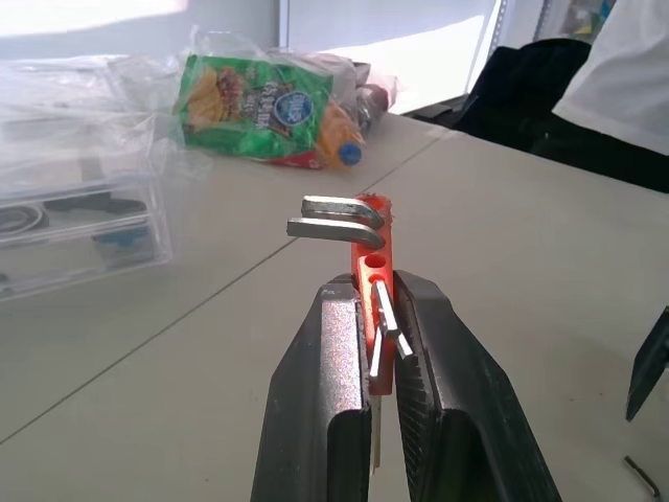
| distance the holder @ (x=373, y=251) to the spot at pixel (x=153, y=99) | 46.3 centimetres |
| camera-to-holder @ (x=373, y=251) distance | 9.1 centimetres |
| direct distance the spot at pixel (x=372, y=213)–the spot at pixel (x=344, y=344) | 3.4 centimetres |
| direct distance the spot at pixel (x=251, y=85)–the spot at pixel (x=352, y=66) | 16.8 centimetres |
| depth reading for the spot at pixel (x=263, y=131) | 52.1 centimetres |
